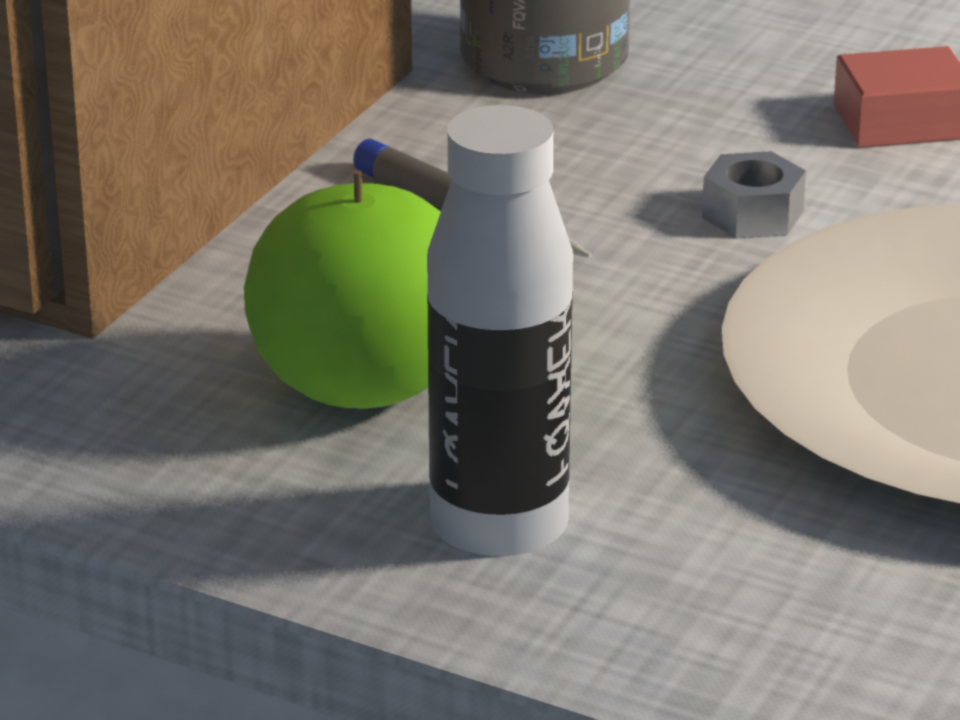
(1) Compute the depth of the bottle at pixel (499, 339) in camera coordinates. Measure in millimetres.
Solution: 883mm
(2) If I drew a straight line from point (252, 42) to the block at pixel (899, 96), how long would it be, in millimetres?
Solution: 242mm
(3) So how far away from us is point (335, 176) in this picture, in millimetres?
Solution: 1128mm
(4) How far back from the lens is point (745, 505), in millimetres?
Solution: 946mm
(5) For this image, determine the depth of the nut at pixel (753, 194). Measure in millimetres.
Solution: 1081mm
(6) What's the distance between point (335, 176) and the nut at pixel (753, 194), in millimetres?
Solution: 156mm
